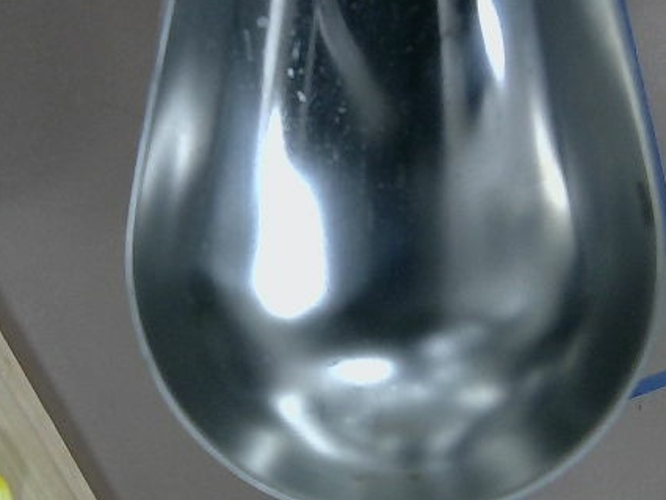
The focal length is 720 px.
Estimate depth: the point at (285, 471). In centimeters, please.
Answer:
Approximately 14.4 cm
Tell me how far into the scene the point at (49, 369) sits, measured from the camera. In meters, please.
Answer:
Approximately 0.373 m
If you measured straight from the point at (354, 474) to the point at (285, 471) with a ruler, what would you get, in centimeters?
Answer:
Approximately 1.4 cm
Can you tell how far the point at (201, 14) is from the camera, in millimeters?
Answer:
Approximately 173 mm
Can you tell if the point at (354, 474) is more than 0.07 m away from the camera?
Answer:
Yep
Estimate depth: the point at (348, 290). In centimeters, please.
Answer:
Approximately 16.6 cm
